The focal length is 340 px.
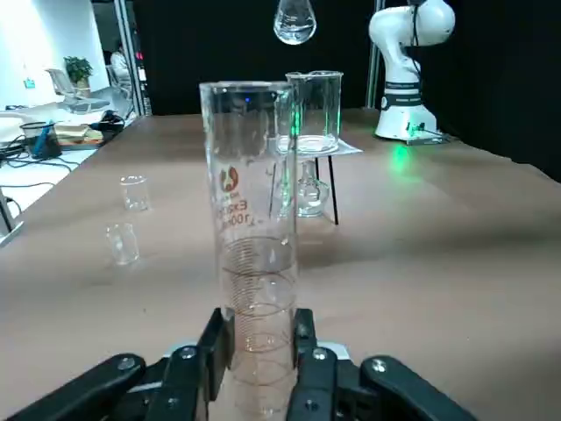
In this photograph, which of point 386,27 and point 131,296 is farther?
point 386,27

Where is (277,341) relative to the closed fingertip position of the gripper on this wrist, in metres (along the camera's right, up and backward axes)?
(0.006, 0.000, 0.020)

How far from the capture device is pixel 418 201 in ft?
2.253

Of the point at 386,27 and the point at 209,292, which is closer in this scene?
the point at 209,292

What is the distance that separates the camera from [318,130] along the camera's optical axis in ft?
1.836

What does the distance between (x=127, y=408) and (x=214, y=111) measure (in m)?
0.092

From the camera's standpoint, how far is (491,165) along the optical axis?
0.889 metres

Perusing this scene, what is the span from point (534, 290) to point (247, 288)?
0.460 metres

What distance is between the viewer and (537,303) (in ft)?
1.346

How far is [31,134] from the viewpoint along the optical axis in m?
1.033

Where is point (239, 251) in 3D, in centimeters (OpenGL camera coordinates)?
(-1.5, -1.3, -12.3)

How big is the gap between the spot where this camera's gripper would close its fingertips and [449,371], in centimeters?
26.2

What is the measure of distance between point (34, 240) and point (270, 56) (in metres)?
1.322

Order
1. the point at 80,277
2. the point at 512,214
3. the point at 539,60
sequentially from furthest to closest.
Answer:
the point at 539,60 > the point at 512,214 > the point at 80,277

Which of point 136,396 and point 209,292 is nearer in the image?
point 136,396

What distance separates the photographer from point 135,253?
20.48 inches

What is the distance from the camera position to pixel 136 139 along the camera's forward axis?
3.924 feet

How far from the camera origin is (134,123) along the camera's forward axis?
1.482 meters

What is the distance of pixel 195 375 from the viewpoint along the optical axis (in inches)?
3.84

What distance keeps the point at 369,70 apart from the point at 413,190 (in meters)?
1.140

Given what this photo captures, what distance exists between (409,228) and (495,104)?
65.3 cm

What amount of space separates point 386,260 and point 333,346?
0.403 m

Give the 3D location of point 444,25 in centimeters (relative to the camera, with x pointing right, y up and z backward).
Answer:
(45.8, 53.3, -94.8)

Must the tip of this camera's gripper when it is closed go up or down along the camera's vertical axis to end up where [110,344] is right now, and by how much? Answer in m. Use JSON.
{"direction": "down", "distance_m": 0.088}

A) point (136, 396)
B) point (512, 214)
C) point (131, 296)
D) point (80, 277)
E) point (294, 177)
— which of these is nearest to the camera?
point (136, 396)

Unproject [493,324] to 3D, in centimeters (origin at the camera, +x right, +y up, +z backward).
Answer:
(23.9, -12.3, -38.2)

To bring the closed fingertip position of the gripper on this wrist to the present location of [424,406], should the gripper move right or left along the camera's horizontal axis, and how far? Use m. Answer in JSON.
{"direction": "right", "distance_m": 0.044}
